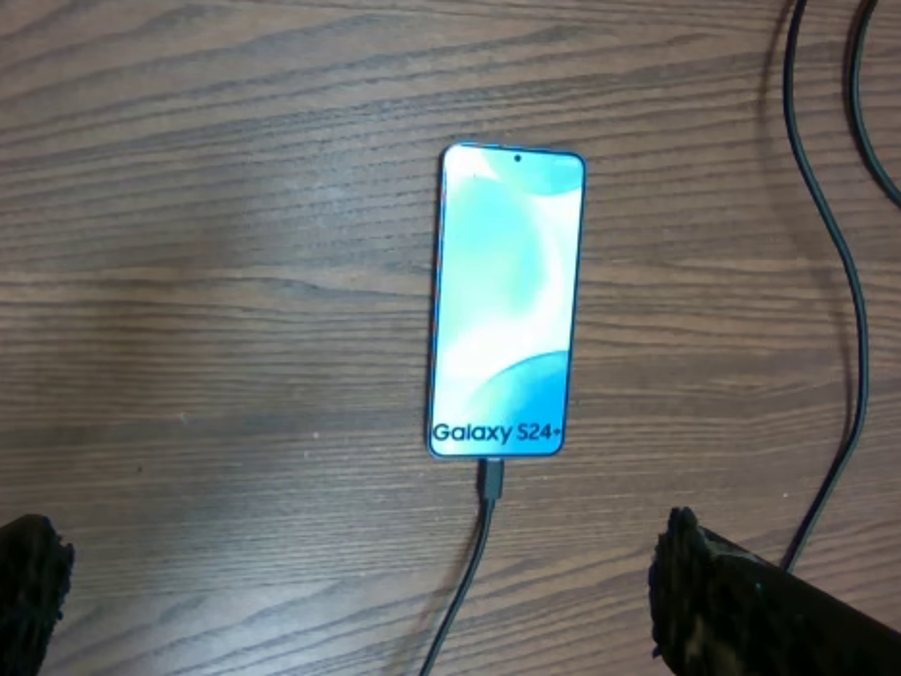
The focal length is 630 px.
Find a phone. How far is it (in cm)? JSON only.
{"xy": [513, 187], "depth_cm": 31.1}
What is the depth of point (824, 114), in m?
0.349
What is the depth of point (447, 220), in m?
0.308
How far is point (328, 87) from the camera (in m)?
0.297
